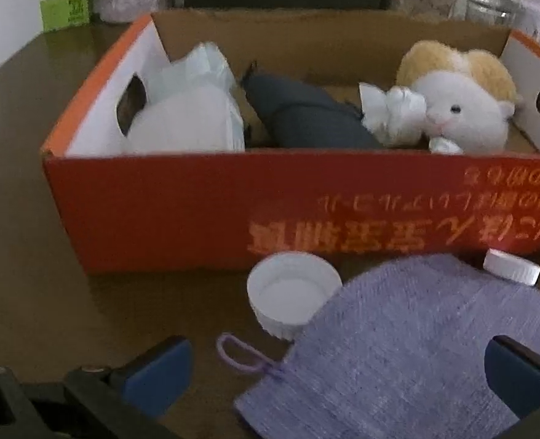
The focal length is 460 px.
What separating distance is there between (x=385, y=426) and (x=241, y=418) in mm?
59

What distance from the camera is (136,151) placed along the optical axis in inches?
9.53

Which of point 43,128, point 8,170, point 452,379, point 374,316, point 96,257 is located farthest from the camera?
point 43,128

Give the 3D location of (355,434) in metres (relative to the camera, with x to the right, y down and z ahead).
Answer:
(0.027, 0.074, 0.144)

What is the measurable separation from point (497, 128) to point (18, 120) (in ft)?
1.294

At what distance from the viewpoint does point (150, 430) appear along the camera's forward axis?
7.2cm

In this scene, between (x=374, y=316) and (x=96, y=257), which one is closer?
(x=374, y=316)

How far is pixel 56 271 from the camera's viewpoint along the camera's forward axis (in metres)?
0.234

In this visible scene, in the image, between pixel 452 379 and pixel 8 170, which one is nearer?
pixel 452 379

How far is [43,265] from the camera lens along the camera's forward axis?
0.237 metres

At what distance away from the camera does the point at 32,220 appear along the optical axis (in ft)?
0.872

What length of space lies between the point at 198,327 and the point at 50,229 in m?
0.122

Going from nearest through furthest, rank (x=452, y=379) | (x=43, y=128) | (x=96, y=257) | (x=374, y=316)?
(x=452, y=379) < (x=374, y=316) < (x=96, y=257) < (x=43, y=128)

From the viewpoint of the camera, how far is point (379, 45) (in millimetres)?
375

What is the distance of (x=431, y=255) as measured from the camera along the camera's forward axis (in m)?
0.220

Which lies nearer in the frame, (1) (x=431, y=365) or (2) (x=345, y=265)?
(1) (x=431, y=365)

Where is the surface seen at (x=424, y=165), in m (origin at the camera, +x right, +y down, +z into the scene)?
(0.064, -0.023, 0.183)

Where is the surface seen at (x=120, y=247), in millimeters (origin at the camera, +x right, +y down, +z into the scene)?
(-71, 13, 211)

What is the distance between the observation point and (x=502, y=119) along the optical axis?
27.6cm

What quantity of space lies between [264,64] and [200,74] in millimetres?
113

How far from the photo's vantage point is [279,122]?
259mm

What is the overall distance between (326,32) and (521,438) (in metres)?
0.364

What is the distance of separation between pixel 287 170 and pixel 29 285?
156 millimetres
